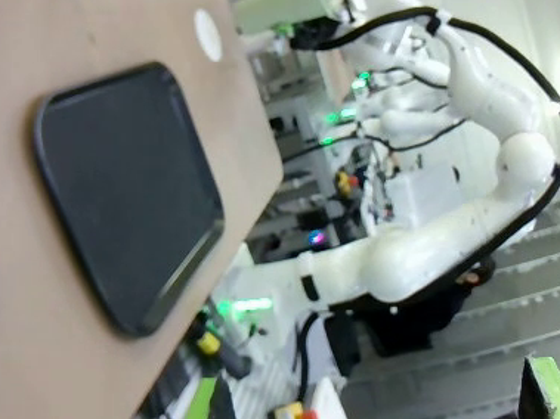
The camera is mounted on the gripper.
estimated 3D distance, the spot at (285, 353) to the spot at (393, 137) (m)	1.51
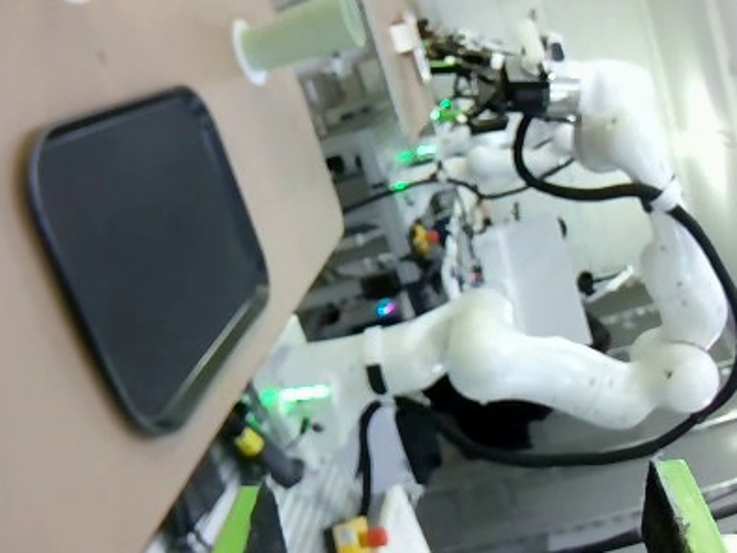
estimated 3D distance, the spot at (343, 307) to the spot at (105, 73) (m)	2.57
